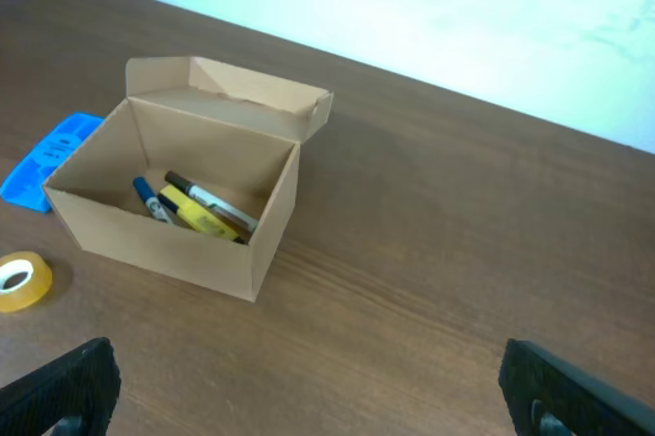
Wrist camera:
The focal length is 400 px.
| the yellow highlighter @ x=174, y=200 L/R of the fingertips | left |
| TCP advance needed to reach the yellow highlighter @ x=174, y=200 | 34.3 cm |
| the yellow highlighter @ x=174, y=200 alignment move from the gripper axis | 15.8 cm to the left, 10.4 cm down |
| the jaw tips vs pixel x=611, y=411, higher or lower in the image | higher |
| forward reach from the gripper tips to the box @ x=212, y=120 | 34.0 cm |
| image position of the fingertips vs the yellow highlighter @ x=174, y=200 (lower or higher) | lower |
